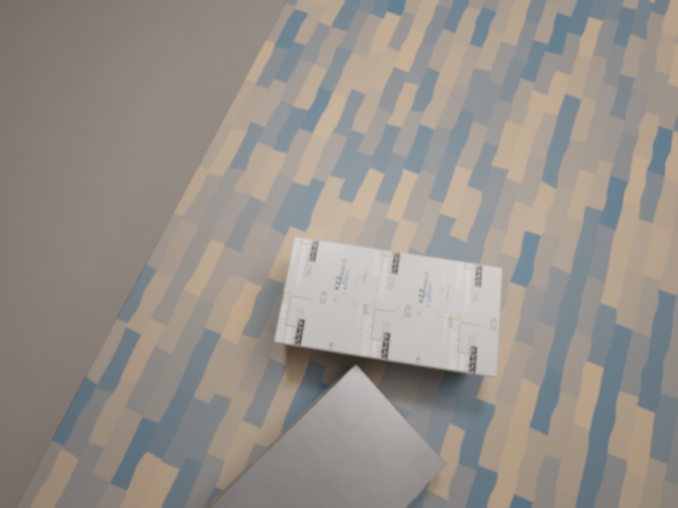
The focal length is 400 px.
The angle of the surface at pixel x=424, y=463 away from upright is 90°.
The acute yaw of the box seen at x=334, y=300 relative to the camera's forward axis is 83°.
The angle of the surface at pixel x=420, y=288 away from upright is 90°.
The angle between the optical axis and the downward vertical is 15°.
